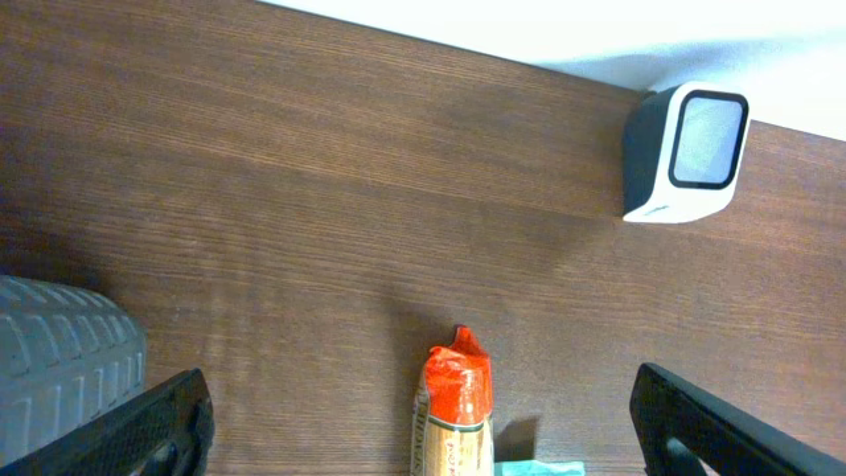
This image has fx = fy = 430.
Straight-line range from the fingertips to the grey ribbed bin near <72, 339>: 9.3 inches.
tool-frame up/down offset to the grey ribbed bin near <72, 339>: 3.1 inches down.
